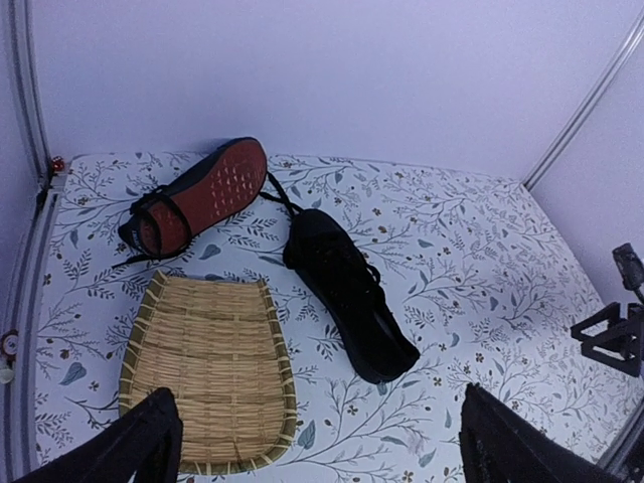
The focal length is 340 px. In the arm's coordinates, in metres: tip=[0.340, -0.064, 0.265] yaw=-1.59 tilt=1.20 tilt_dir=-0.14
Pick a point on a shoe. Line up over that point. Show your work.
Shoe: pixel (224, 181)
Going straight down, the gripper lands at: (240, 460)
Offset right in the image: about -0.068 m
Offset up in the image: about 0.328 m
Image right, in the arm's axes = (cos(yaw), sin(yaw)) = (cos(-1.59), sin(-1.59)) = (-0.019, -1.000)
Image up, in the arm's axes = (-sin(yaw), cos(yaw)) = (1.000, -0.019)
Move = offset right * image right + offset up * image up = -0.068 * (-0.019, -1.000) + 0.328 * (1.000, -0.019) = (0.329, 0.062) m
Target = tip + move = (0.340, -0.064) + (0.329, 0.062) = (0.669, -0.002) m
Distance to move = sqrt(0.329^2 + 0.062^2) = 0.335 m
Lined up before moving (within 0.02 m)? 0.335 >= 0.02, so no
